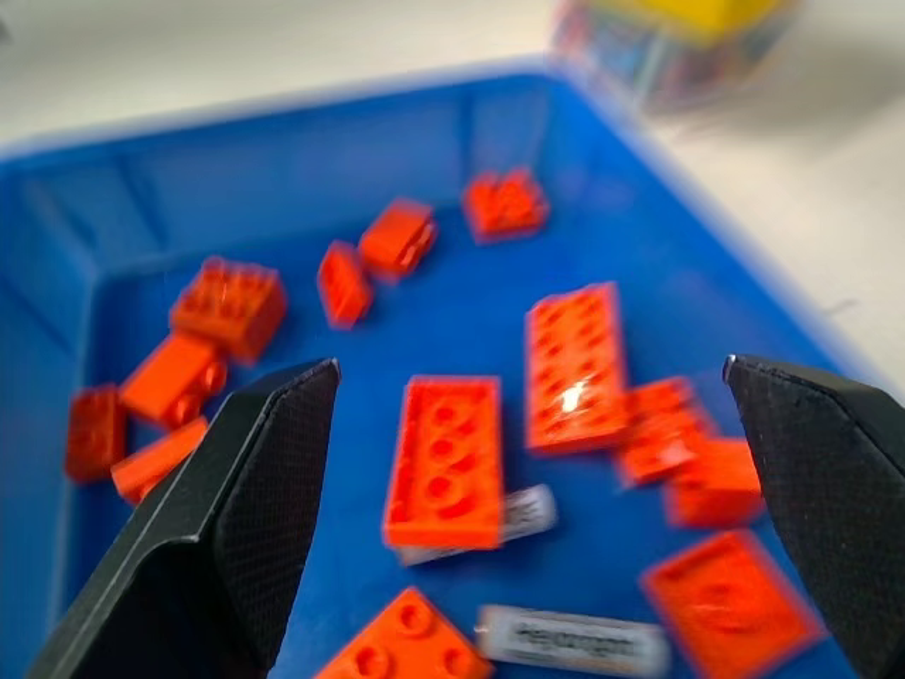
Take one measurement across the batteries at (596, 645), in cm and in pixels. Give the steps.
Physical size ≈ 5.3 cm
Opposite edges: (475, 629), (670, 655)
Size in pixels = sqrt((670 - 475)^2 + (655 - 629)^2) = 197 px
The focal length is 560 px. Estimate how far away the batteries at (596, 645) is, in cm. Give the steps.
Distance = focal length * physical size / size in pixels = 560 * 5.3 / 197 = 15.1 cm
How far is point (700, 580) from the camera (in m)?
0.16
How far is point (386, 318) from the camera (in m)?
0.23
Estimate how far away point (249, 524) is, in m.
0.06
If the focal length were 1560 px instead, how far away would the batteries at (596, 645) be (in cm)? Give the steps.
Distance = focal length * physical size / size in pixels = 1560 * 5.3 / 197 = 42.0 cm
